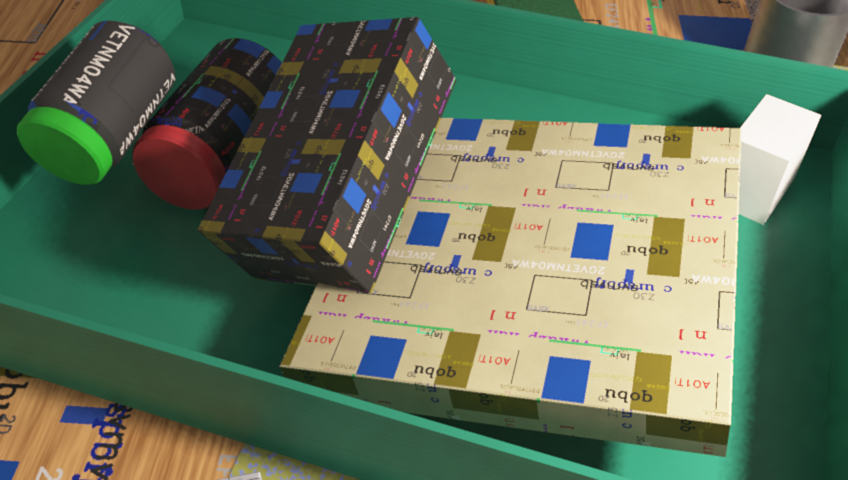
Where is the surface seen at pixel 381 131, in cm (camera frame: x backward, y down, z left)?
(-53.2, -6.5, 2.6)

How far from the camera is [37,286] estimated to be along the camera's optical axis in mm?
607

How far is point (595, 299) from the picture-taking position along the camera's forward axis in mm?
505

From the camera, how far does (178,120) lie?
618 millimetres

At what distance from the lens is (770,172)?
62.6 cm

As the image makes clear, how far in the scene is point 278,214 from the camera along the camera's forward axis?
0.516m

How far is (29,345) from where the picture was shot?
529 mm

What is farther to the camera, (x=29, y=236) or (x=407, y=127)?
(x=29, y=236)

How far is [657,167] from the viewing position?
574 millimetres

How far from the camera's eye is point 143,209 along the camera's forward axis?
660mm

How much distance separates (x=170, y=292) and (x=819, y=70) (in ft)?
1.661

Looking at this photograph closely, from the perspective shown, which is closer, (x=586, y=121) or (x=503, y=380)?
(x=503, y=380)

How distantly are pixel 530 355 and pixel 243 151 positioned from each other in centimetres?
22.4

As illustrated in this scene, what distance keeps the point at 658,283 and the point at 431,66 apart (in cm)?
20.1

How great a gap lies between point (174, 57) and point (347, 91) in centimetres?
31.3

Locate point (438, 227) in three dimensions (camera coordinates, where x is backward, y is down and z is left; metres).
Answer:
(-0.567, -0.008, -0.009)
